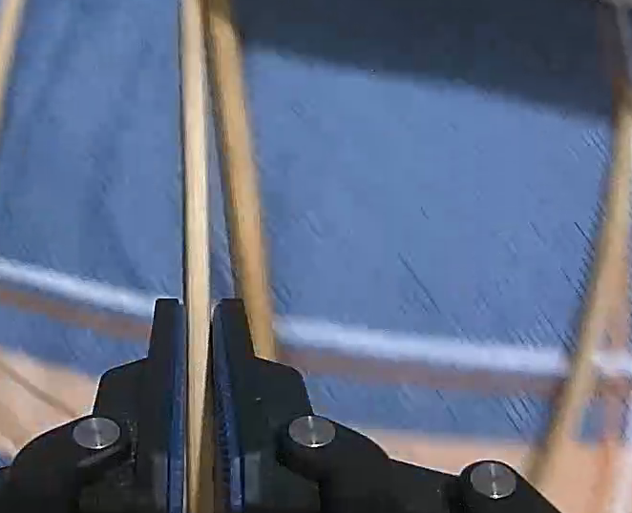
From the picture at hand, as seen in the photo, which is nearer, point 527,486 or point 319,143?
point 527,486

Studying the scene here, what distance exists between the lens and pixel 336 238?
0.456ft

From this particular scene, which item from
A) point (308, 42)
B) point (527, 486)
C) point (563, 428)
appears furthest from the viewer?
point (308, 42)

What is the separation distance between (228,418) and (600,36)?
151mm

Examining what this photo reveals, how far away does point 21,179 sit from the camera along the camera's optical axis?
13.8cm

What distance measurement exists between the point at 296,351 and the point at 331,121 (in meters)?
0.058

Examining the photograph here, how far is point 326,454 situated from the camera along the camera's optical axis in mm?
84

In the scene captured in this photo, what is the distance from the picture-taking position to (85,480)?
2.88 inches

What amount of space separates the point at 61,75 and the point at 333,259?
0.294 ft

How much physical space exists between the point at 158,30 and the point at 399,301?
0.098 metres

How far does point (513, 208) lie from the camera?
0.143 m

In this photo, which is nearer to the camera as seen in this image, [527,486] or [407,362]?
[527,486]

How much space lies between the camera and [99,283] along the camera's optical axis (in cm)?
13.3

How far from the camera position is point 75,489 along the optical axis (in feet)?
0.231

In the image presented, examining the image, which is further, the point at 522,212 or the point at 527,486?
the point at 522,212

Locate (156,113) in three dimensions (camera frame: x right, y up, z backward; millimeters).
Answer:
(-41, 37, -144)

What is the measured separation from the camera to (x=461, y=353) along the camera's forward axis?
0.439 feet

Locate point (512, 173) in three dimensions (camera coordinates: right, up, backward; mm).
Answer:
(51, 20, -145)

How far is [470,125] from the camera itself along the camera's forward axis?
0.484 feet

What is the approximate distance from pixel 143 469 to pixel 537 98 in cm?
13.4

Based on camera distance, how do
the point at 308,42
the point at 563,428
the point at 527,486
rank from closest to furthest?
the point at 527,486 → the point at 563,428 → the point at 308,42

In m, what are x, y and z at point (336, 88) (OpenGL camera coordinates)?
(0.006, 0.043, -0.149)

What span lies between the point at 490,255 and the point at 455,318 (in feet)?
0.058
